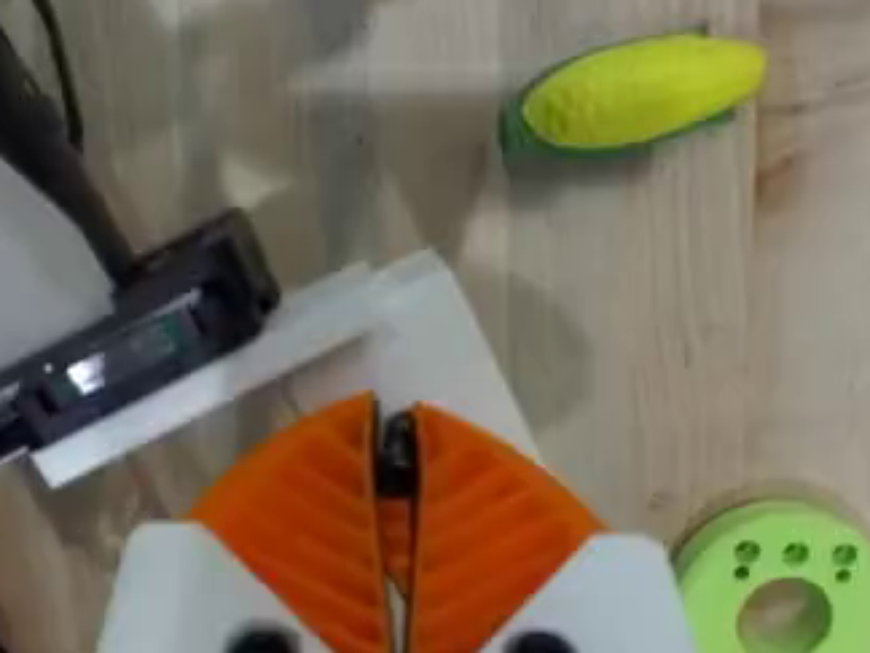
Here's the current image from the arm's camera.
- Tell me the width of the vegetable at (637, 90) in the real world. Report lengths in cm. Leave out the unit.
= 3.7
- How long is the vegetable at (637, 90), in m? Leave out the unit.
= 0.091
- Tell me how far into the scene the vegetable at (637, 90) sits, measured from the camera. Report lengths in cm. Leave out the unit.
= 33.5
